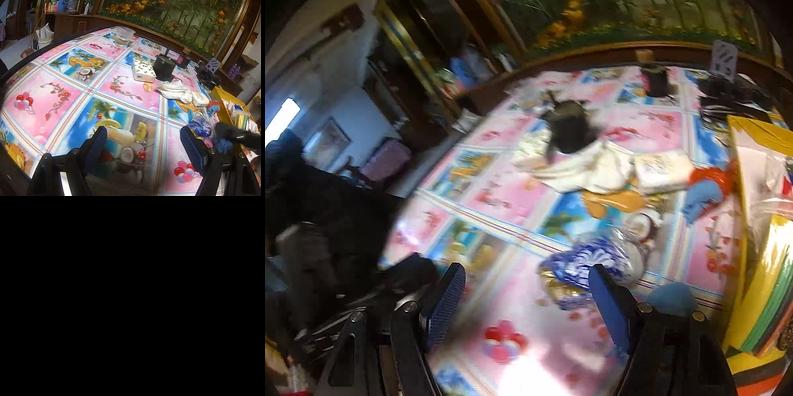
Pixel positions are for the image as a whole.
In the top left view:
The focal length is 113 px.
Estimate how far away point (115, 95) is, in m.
0.220
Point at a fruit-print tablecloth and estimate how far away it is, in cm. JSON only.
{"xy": [58, 100], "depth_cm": 15.5}
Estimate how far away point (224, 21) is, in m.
0.973
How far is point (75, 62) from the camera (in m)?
0.243
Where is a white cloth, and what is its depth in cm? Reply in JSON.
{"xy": [174, 89], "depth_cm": 27.7}
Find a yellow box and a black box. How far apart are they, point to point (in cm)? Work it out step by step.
Yellow box: pixel (234, 113), depth ≈ 24.9 cm
Black box: pixel (164, 67), depth ≈ 30.1 cm
Difference in the image plane ≈ 24.3 cm
Depth difference = 30.1 - 24.9 = 5.2 cm
Straight-line distance = √(difference in the image plane² + depth difference²) = √(24.3² + 5.2²) = 24.9 cm
